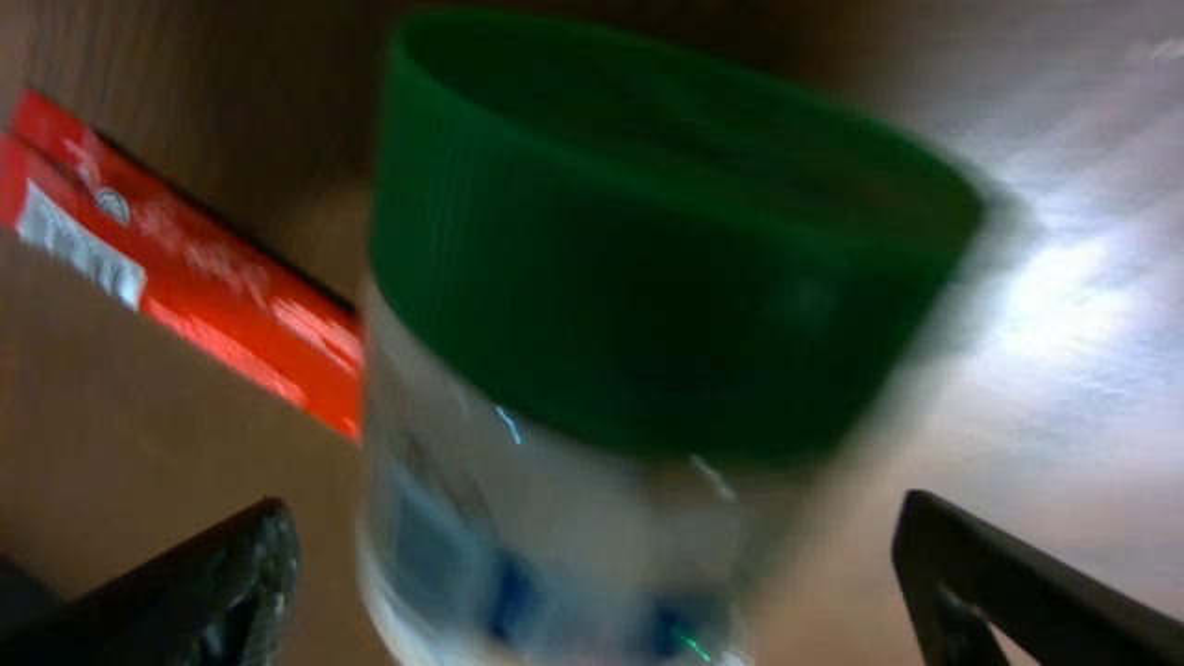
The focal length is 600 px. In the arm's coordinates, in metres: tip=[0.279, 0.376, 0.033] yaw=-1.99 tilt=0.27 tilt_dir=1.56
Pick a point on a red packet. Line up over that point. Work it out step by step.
Red packet: pixel (87, 209)
Spot straight below the gripper: (636, 390)
Error right in the picture: about -0.122 m
Error up in the picture: about 0.035 m
Picture right, in the arm's axes = (cos(yaw), sin(yaw)) = (cos(-1.99), sin(-1.99)) = (-0.407, -0.913)
Picture up, in the arm's axes = (-sin(yaw), cos(yaw)) = (0.913, -0.407)
Move = error right * picture right + error up * picture up = -0.122 * (-0.407, -0.913) + 0.035 * (0.913, -0.407) = (0.082, 0.097) m
New position = tip + move = (0.279, 0.376) + (0.082, 0.097) = (0.361, 0.473) m
Distance to move = sqrt(0.082^2 + 0.097^2) = 0.127 m
Lined up already (within 0.02 m)? 0.127 >= 0.02, so no
